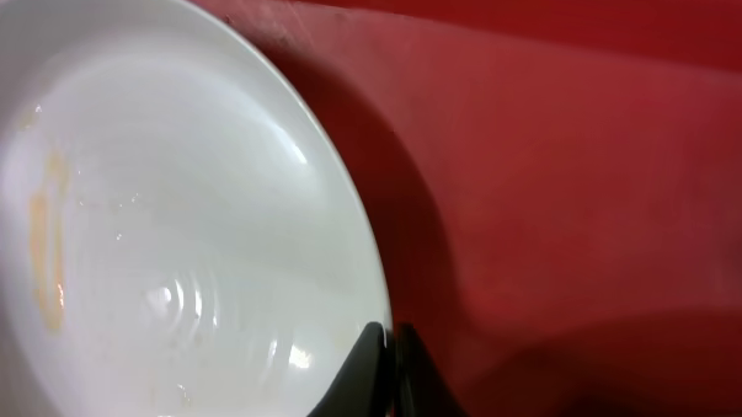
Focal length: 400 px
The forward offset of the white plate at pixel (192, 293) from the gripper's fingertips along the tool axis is 3cm.
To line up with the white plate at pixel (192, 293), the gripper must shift left.
